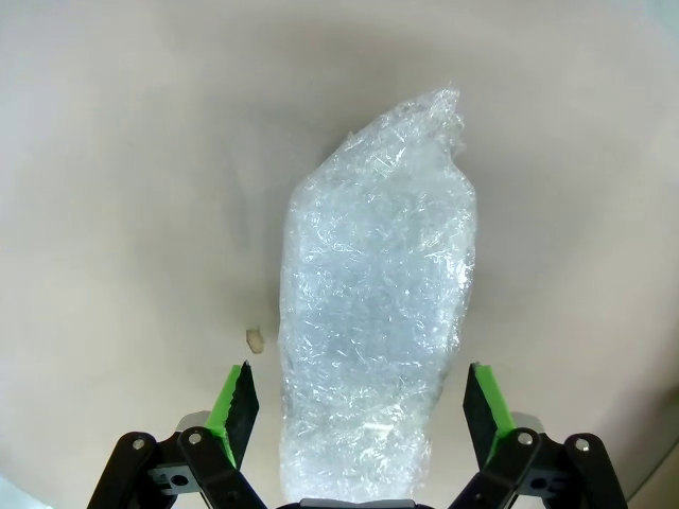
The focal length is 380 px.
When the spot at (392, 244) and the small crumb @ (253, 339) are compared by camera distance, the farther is the small crumb @ (253, 339).
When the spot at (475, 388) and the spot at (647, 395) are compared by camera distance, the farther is the spot at (647, 395).
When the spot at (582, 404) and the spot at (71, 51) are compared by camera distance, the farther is the spot at (582, 404).
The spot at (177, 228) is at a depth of 17.8 centimeters.
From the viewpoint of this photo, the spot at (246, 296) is 19.0 centimeters away.
